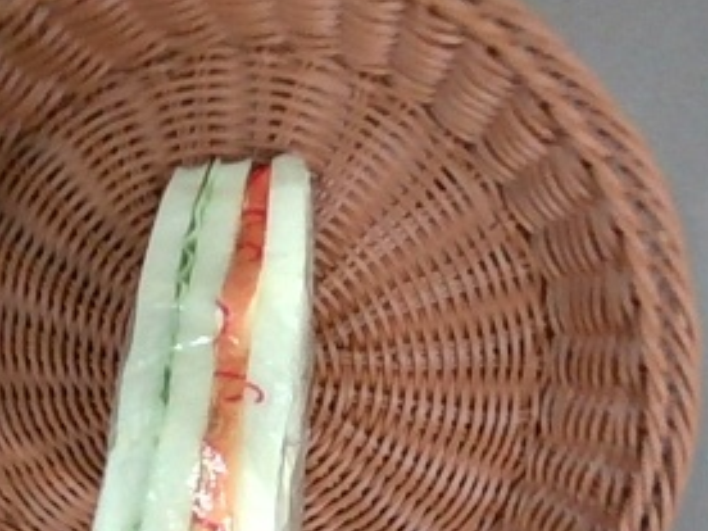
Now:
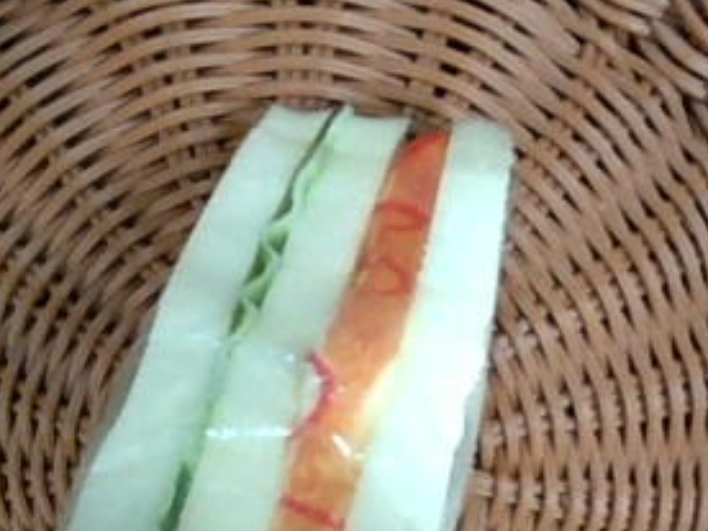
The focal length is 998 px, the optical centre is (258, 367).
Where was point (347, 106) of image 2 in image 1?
[218, 158]
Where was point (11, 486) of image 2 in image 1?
[86, 408]
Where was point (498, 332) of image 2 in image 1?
[343, 266]
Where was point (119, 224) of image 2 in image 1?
[113, 248]
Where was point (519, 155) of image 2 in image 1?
[330, 160]
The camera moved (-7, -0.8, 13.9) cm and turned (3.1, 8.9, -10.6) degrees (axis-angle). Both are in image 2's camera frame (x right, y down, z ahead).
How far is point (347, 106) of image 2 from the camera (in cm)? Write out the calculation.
In image 1: (218, 158)
Lens distortion: small
With the camera's turn undone = (218, 158) rotated by (-3.1, -8.9, 10.6) degrees = (97, 193)
Disparity in x = 97 - 347 = -250 px
Pixels from centre = 97 - 258 = -161 px
Depth = (focal length × move right - pixels from centre × move ahead) / disparity = (998 × (-7) - (-161) × 13.9) / (-250) = (-6986 - (-2237.9)) / (-250) = -4748.1 / (-250) = 19.0 cm
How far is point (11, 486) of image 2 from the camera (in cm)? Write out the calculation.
In image 1: (86, 408)
Lens distortion: small
With the camera's turn undone = (86, 408) rotated by (-3.1, -8.9, 10.6) degrees = (-89, 416)
Disparity in x = -89 - 11 = -100 px
Pixels from centre = -89 - 258 = -347 px
Depth = (focal length × move right - pixels from centre × move ahead) / disparity = (998 × (-7) - (-347) × 13.9) / (-100) = (-6986 - (-4823.3)) / (-100) = -2162.7 / (-100) = 21.6 cm
